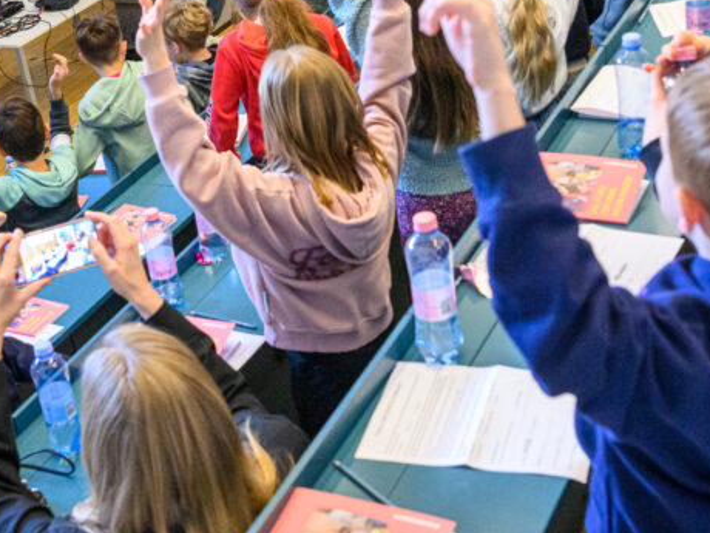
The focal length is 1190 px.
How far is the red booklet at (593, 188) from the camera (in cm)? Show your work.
Edge pixels: (546, 173), (647, 183)
True span ≈ 20.3 cm
Apparent span = √((647 − 546)² + (183 − 173)²) = 101 px
Depth = focal length × true span ÷ apparent span = 1190 × 20.3 ÷ 101 = 239.2 cm
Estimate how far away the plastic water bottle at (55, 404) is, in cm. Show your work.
Edge pixels: (42, 338), (69, 457)
True span ≈ 24.8 cm
Apparent span = √((69 − 42)² + (457 − 338)²) = 122 px
Depth = focal length × true span ÷ apparent span = 1190 × 24.8 ÷ 122 = 241.9 cm
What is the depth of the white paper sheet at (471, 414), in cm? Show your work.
Edge pixels: (360, 439), (589, 462)
True span ≈ 36.1 cm
Apparent span = √((589 − 360)² + (462 − 439)²) = 230 px
Depth = focal length × true span ÷ apparent span = 1190 × 36.1 ÷ 230 = 186.8 cm
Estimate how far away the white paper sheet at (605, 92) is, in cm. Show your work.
Edge pixels: (570, 105), (645, 105)
True span ≈ 17.5 cm
Apparent span = 645 − 570 = 75 px
Depth = focal length × true span ÷ apparent span = 1190 × 17.5 ÷ 75 = 277.7 cm
